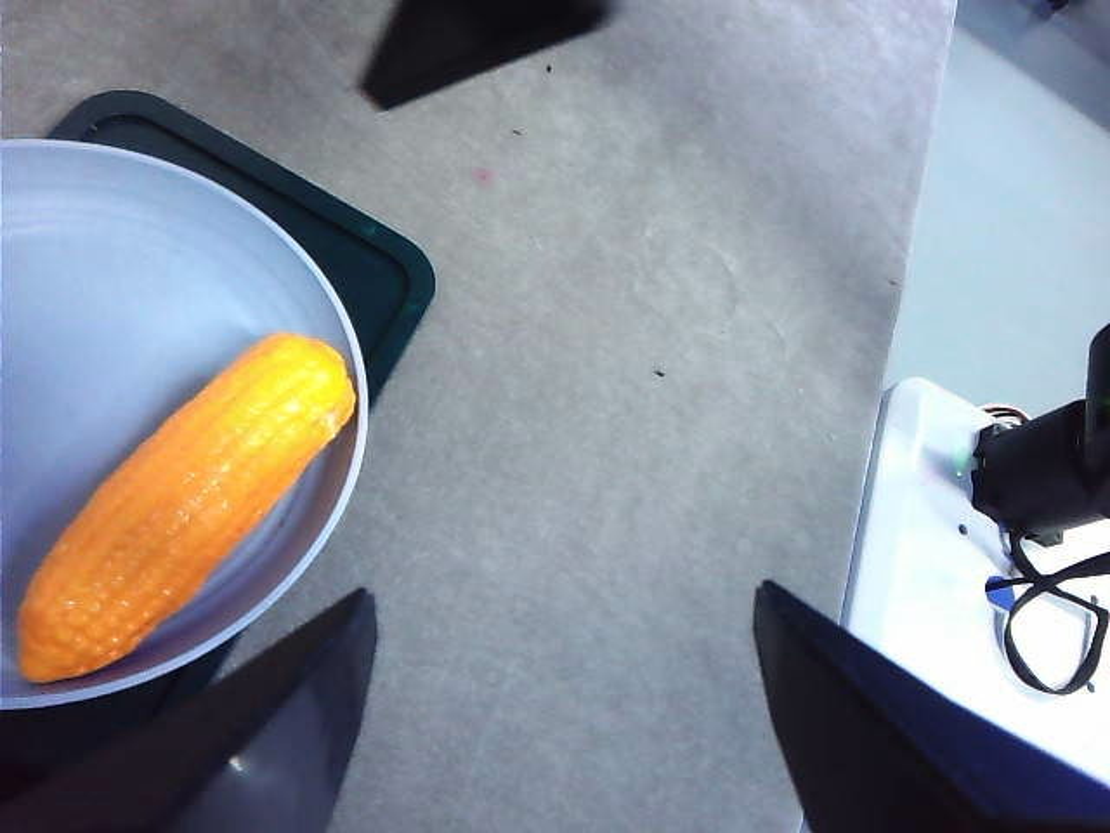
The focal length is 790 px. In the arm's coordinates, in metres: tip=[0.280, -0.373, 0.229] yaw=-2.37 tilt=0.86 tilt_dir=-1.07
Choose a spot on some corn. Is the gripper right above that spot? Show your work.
Corn: at (151, 533)
Spot straight below the gripper: (414, 726)
Offset right in the picture ~ -0.093 m
Offset up in the picture ~ 0.051 m
Picture right, in the arm's axes = (cos(yaw), sin(yaw)) = (cos(-2.37), sin(-2.37)) = (-0.717, -0.697)
Picture up, in the arm's axes = (-sin(yaw), cos(yaw)) = (0.697, -0.717)
Move = offset right * picture right + offset up * picture up = -0.093 * (-0.717, -0.697) + 0.051 * (0.697, -0.717) = (0.102, 0.028) m
Target = tip + move = (0.280, -0.373) + (0.102, 0.028) = (0.382, -0.345) m
Distance to move = sqrt(0.102**2 + 0.028**2) = 0.106 m
Lined up (within 0.02 m)? 0.106 >= 0.02, so no
